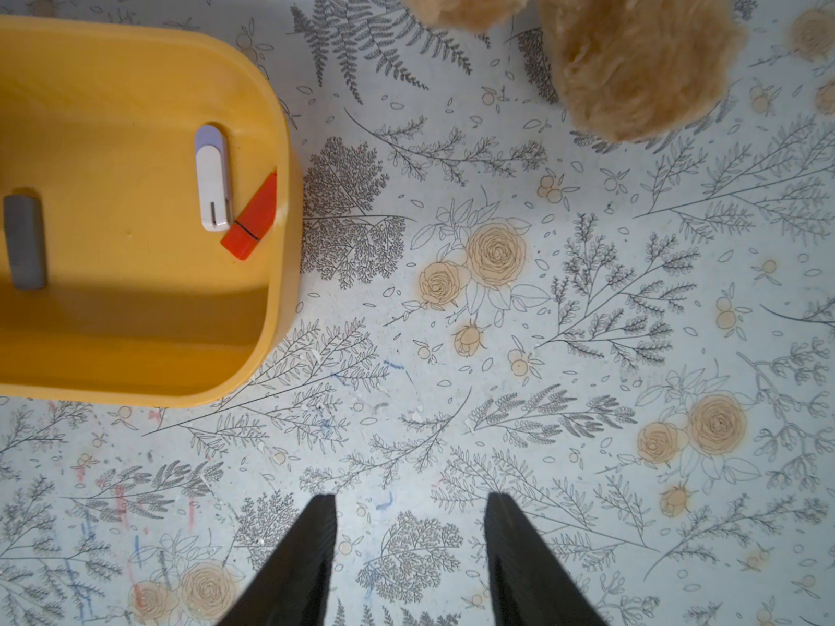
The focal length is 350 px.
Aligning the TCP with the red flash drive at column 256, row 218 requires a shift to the left.
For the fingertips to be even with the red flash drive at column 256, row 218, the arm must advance 6.3 in.
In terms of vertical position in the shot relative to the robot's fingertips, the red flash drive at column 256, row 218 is further up.
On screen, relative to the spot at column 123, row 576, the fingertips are higher.
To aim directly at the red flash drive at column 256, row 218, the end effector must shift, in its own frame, up.
